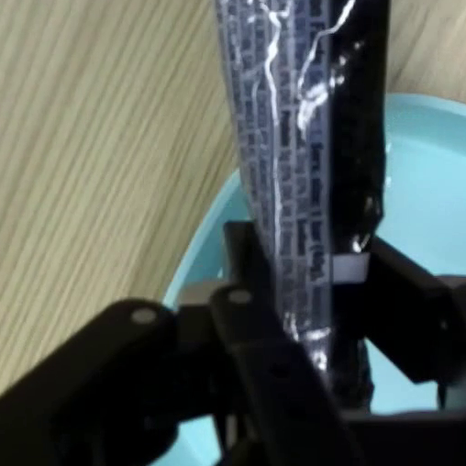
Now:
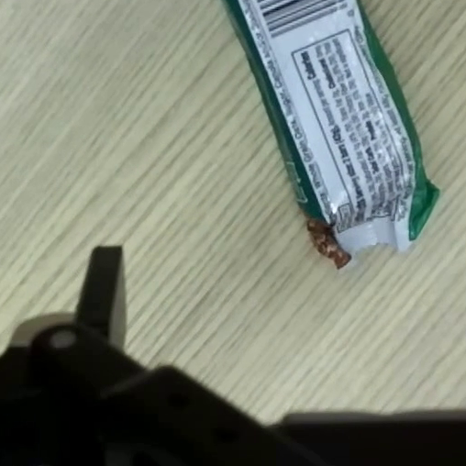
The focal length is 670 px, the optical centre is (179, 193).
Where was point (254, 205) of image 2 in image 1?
out of view
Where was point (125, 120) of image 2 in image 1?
out of view
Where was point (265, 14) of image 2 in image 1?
out of view
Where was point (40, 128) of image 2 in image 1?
out of view
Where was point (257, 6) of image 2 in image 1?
out of view
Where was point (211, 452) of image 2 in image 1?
on the gripper
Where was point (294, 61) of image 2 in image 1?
out of view
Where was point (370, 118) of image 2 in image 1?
out of view
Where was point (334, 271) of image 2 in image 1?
out of view
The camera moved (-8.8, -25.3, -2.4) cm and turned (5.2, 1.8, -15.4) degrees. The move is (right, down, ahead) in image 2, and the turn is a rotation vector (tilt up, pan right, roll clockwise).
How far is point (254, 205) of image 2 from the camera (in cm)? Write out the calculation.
Same point in image 1: out of view, so can't triangulate
Depth by eye ≈ 23.6 cm
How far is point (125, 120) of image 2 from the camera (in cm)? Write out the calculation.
Same point in image 1: out of view, so can't triangulate
Depth by eye ≈ 23.4 cm
